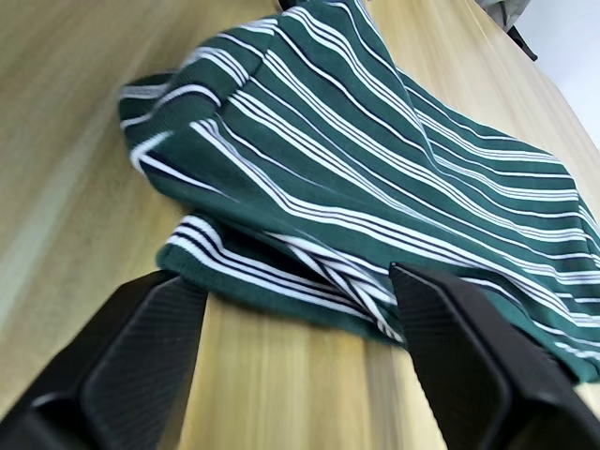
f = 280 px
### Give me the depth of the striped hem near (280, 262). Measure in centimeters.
Looks like 10.5cm.

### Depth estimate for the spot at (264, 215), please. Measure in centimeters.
I'd estimate 9.8cm.

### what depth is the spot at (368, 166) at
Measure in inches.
Around 6.4in.

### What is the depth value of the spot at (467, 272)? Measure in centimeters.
Around 15.2cm.

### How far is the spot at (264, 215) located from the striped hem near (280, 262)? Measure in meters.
Straight line: 0.019m.

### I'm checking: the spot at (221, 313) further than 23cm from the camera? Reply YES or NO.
NO.

